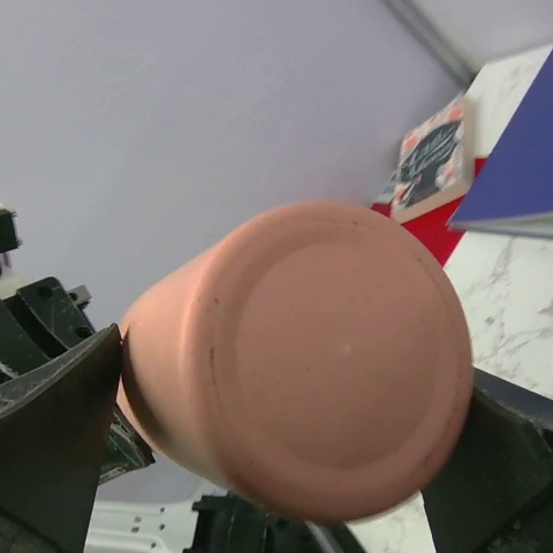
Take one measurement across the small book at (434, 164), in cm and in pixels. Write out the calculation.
Actual span ≈ 17.1 cm
Edges: (384, 202), (469, 139)
Apparent span = √((469 - 384)² + (202 - 139)²) = 106 px
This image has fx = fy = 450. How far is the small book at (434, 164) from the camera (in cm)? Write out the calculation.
Distance = focal length · actual span / apparent span = 450 · 17.1 / 106 = 72.6 cm
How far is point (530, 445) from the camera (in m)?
0.071
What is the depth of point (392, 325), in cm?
8.4
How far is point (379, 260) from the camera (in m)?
0.087
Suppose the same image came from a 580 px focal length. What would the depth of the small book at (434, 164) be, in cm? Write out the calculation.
Distance = focal length · actual span / apparent span = 580 · 17.1 / 106 = 93.6 cm
